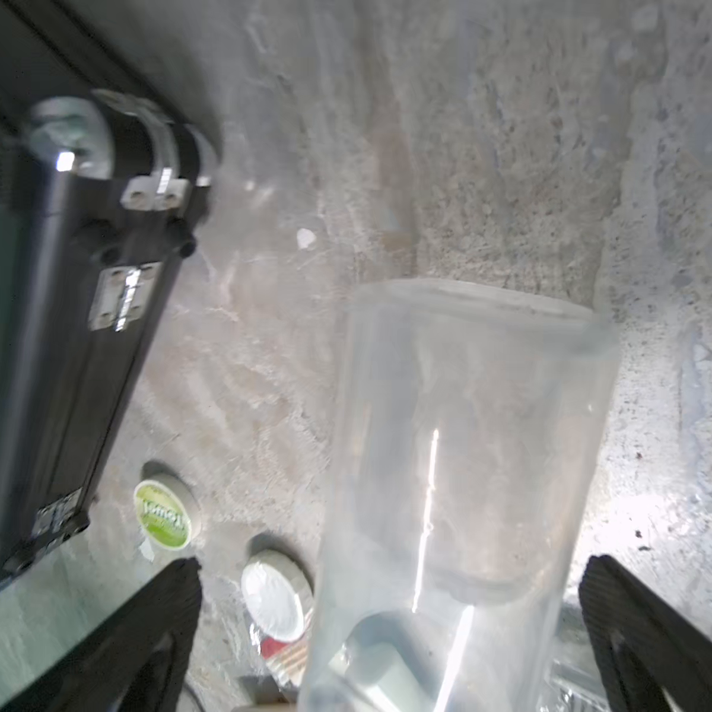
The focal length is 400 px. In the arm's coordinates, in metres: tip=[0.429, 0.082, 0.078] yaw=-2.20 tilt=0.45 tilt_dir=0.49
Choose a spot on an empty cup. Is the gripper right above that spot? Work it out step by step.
Empty cup: pixel (462, 463)
Where the gripper would land: (456, 445)
Error right in the picture ≈ 0.003 m
Error up in the picture ≈ -0.006 m
Picture right, in the arm's axes = (cos(yaw), sin(yaw)) = (cos(-2.20), sin(-2.20)) = (-0.589, -0.808)
Picture up, in the arm's axes = (-sin(yaw), cos(yaw)) = (0.808, -0.589)
Move = error right * picture right + error up * picture up = 0.003 * (-0.589, -0.808) + (-0.006) * (0.808, -0.589) = (-0.007, 0.001) m
Goal = tip + move = (0.429, 0.082) + (-0.007, 0.001) = (0.422, 0.083) m
Distance to move = sqrt((-0.007)^2 + 0.001^2) = 0.007 m
Lined up (within 0.02 m)? 0.007 < 0.02, so yes
